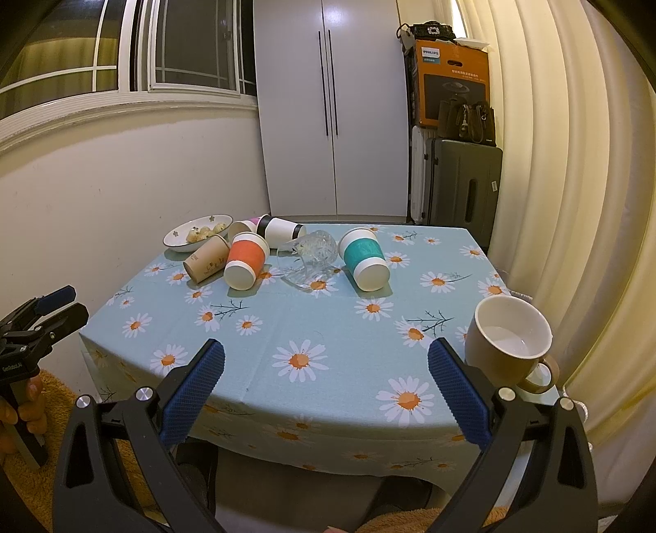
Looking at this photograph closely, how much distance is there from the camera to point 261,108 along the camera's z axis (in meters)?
1.453

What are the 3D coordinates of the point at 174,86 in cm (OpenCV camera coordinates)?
(-65.2, -80.6, 71.6)

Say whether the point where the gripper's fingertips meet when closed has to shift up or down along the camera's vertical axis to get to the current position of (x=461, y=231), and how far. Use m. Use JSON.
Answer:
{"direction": "up", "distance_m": 0.142}

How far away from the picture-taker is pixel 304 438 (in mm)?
251

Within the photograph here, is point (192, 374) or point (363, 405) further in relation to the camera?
point (363, 405)

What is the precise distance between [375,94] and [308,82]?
449 millimetres

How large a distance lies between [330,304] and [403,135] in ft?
4.893

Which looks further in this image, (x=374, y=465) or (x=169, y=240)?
(x=169, y=240)

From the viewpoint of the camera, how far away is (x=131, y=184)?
2.187ft

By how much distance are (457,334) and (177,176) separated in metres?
1.141

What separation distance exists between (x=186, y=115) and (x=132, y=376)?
3.630ft

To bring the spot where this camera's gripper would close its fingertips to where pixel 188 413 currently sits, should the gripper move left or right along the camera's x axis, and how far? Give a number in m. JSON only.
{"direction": "left", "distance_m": 0.050}

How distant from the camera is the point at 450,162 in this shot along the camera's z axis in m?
1.006

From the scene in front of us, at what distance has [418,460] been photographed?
24.8 centimetres

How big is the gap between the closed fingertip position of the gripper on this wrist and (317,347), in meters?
0.184

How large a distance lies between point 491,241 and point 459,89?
85.9 cm

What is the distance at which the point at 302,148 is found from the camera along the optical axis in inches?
62.27

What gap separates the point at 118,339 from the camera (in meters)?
0.311

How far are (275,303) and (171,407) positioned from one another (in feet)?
1.071

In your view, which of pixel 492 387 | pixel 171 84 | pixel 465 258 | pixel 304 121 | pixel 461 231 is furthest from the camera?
pixel 304 121

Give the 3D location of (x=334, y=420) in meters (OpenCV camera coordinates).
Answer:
(0.010, 0.146, 0.219)

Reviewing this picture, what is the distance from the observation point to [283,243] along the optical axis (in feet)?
1.664

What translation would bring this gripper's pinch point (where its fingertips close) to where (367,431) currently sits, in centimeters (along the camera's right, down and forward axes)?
(4.2, 12.3, 8.4)

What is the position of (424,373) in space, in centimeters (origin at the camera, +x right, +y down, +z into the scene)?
(11.2, 11.4, 25.3)

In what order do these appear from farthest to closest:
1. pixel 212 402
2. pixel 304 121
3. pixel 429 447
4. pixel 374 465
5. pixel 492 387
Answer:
pixel 304 121 > pixel 374 465 > pixel 212 402 > pixel 429 447 > pixel 492 387

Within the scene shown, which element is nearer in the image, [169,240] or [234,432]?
[234,432]

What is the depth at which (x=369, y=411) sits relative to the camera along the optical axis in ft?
0.726
